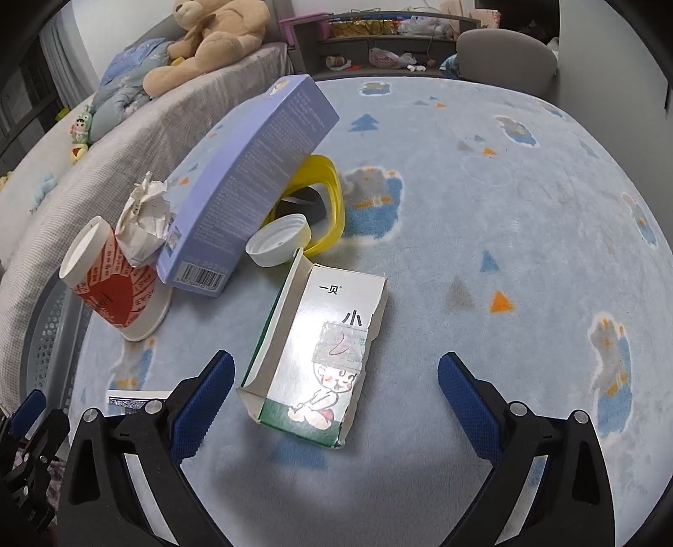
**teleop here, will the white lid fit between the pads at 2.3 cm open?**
no

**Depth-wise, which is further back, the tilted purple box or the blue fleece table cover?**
blue fleece table cover

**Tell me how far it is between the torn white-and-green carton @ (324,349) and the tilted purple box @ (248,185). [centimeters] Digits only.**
10

